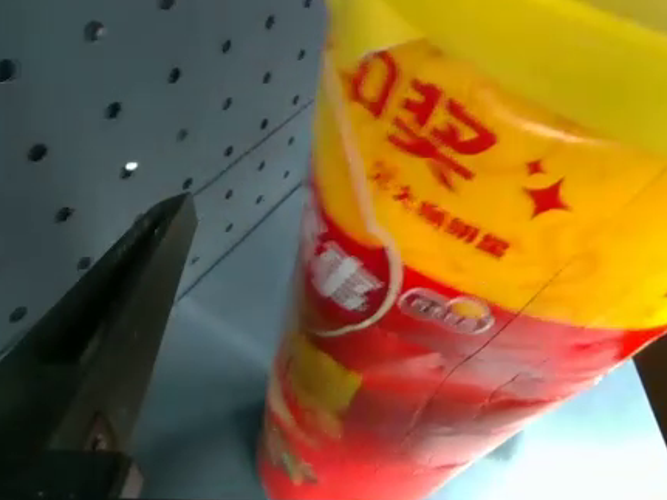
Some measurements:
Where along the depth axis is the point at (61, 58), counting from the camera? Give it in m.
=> 0.127 metres
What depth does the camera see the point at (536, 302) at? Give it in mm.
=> 66 millimetres
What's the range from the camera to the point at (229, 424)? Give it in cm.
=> 20.9 centimetres
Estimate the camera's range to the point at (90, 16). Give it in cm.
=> 12.6 centimetres
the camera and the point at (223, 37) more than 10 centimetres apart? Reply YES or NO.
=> YES
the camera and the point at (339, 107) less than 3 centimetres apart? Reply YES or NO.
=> NO
